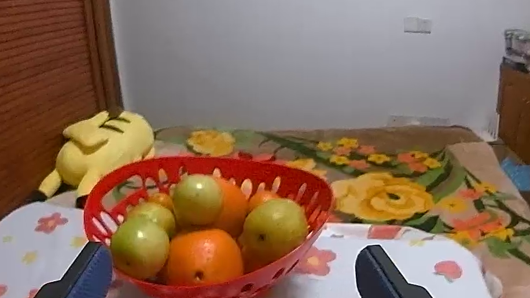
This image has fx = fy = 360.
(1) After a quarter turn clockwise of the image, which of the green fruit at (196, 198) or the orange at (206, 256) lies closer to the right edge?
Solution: the green fruit
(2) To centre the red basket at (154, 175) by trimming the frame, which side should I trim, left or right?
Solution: right
